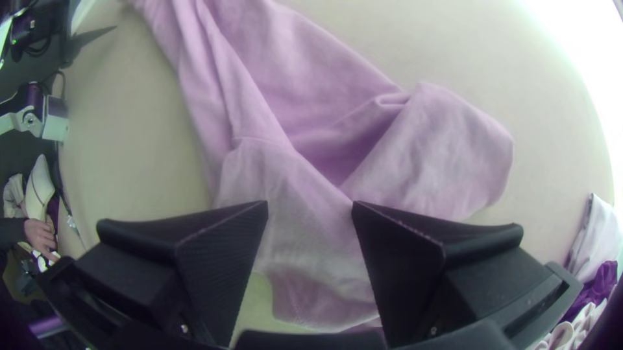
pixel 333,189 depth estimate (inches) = 4.5
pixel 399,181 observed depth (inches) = 4.7
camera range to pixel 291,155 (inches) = 4.9
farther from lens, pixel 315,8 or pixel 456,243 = pixel 315,8
